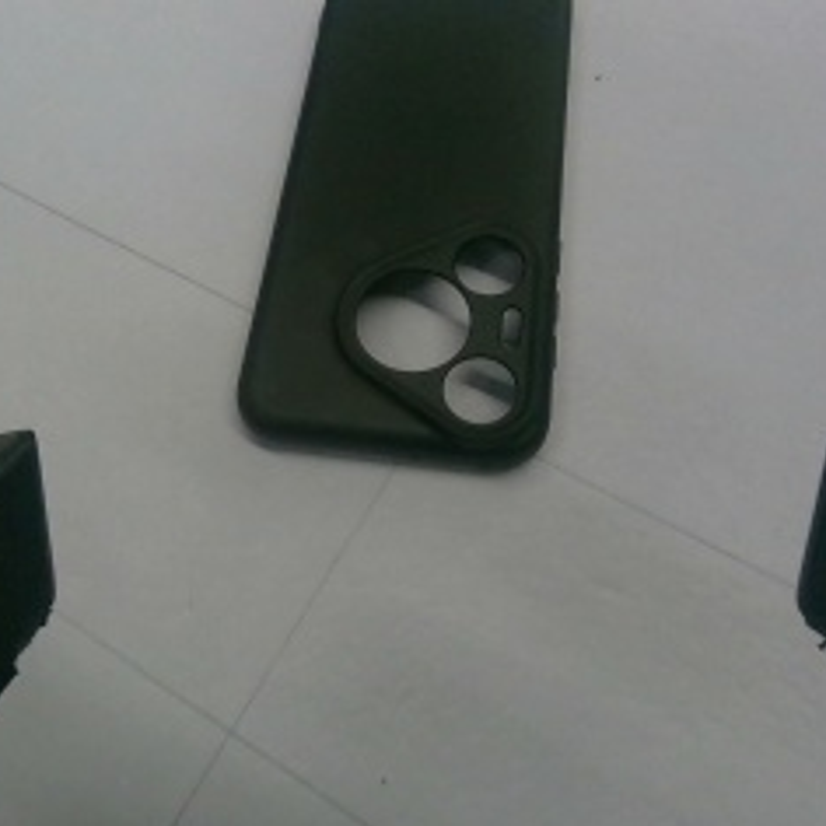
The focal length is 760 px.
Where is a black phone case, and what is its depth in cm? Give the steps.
Pixel: (428, 152)
Opposite edges: (280, 206), (558, 236)
Apparent size = sqrt((558 - 280)^2 + (236 - 206)^2) = 280 px
Physical size ≈ 7.7 cm
Depth = focal length * physical size / apparent size = 760 * 7.7 / 280 = 20.9 cm
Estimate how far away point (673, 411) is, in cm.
19.1
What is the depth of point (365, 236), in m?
0.206
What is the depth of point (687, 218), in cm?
21.2
